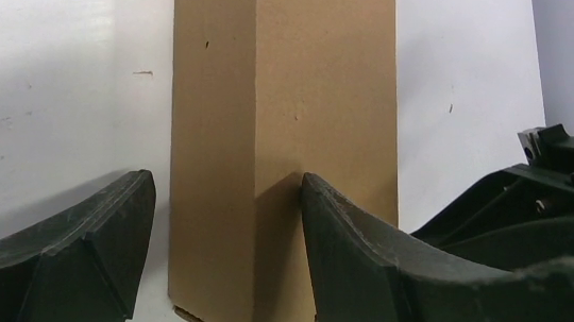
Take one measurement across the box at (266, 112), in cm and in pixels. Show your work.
Real size: about 10.4 cm
Edge pixels: (172, 112), (397, 112)
Size in pixels = 397 - 172 = 225 px
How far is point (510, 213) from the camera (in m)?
0.187
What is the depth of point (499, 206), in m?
0.189
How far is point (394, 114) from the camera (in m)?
0.193
